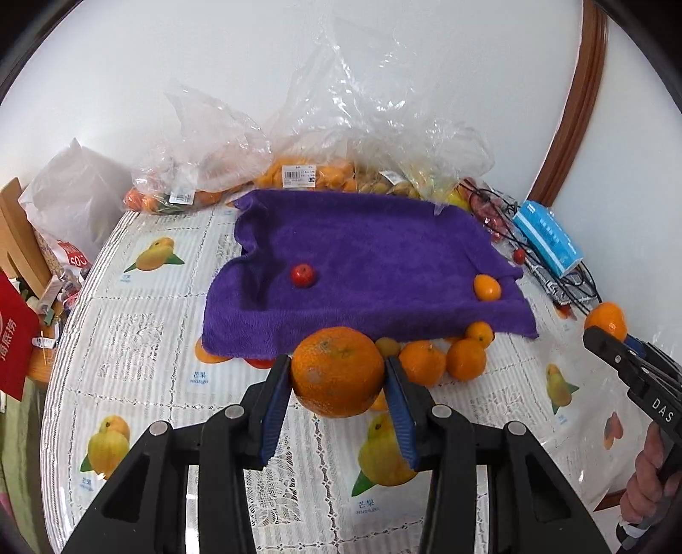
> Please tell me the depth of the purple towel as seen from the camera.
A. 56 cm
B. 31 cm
B
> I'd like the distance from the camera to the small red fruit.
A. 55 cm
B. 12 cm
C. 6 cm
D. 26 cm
D
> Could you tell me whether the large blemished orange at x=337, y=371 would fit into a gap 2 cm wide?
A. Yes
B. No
B
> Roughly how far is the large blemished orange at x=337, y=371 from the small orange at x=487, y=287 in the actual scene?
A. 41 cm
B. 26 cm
B
